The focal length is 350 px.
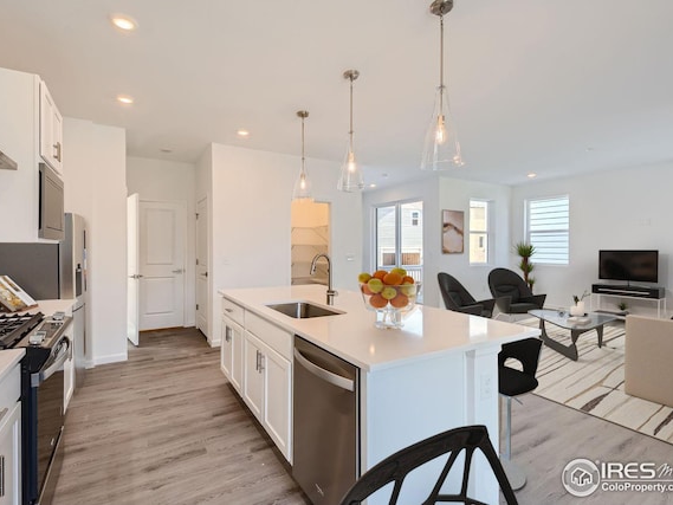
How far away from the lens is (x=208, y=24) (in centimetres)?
213

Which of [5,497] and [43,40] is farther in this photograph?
[43,40]

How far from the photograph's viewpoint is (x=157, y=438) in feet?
7.66

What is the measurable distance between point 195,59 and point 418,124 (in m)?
2.43

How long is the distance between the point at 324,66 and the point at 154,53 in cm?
122

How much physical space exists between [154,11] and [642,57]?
3.33 meters

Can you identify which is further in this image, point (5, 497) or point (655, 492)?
point (655, 492)

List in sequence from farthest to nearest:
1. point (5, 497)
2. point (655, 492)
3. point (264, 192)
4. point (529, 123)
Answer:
point (264, 192) > point (529, 123) > point (655, 492) > point (5, 497)

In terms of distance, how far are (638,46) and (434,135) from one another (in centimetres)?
164

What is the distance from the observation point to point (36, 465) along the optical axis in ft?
4.67

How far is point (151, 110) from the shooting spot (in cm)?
345

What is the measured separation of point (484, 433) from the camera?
2.65ft

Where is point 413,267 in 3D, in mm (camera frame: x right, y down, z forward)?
(1759, 357, 7997)

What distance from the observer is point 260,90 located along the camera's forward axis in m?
3.03

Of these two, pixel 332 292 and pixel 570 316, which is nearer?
pixel 332 292

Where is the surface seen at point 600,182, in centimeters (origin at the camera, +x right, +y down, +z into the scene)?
(480, -127, 641)

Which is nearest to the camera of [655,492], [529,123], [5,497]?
[5,497]

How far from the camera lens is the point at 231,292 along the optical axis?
3.07 meters

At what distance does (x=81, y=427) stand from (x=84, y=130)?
303cm

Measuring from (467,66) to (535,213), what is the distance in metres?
5.86

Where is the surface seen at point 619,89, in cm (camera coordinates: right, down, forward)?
(246, -142, 307)

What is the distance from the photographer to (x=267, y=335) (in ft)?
6.97

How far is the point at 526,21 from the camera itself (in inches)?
84.7
